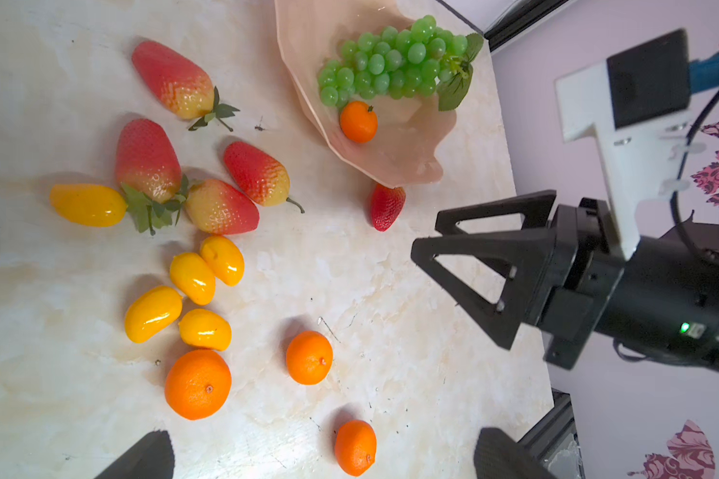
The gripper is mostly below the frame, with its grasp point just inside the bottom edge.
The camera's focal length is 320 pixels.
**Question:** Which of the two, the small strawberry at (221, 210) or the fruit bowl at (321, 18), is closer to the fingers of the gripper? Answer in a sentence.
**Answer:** The closer one is the small strawberry.

